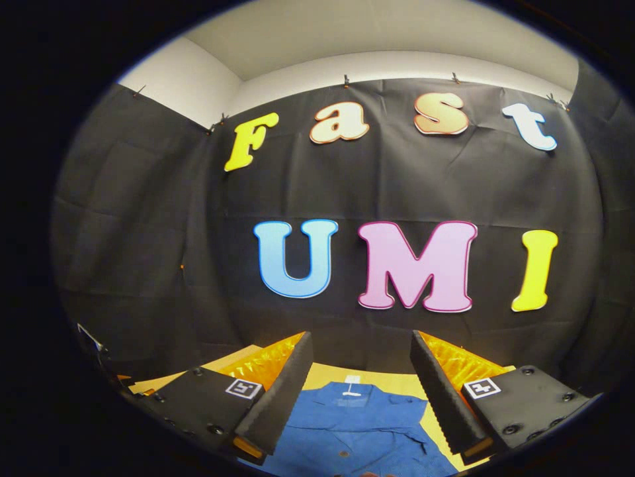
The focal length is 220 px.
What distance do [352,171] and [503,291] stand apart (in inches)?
25.23

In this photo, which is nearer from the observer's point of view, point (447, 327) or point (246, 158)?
point (447, 327)

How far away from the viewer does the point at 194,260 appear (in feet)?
2.731

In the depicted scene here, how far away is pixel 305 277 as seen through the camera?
701 millimetres

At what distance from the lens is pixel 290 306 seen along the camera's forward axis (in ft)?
2.415

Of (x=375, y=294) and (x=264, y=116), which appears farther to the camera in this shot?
(x=264, y=116)

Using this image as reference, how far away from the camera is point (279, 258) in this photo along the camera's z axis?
2.432 feet

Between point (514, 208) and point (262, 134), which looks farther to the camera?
point (262, 134)

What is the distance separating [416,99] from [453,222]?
0.536 meters

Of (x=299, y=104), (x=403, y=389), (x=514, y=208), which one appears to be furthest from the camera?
(x=299, y=104)

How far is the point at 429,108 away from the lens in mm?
526

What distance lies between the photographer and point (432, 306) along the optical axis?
0.522 metres

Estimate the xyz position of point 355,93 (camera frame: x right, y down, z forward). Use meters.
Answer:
(0.114, -0.660, 0.648)

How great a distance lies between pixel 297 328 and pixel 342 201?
54.2cm

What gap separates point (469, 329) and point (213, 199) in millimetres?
1132

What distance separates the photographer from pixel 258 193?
2.587ft

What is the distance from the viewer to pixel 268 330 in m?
0.796

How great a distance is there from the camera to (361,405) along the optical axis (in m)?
0.414

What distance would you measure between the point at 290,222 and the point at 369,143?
403 mm

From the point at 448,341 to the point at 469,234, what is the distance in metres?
0.391

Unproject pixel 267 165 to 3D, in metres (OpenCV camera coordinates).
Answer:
(-0.207, -0.323, 0.777)

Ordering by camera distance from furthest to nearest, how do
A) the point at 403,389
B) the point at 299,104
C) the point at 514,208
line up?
the point at 299,104 > the point at 403,389 > the point at 514,208

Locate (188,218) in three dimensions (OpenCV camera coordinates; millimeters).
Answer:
(-591, -104, 823)
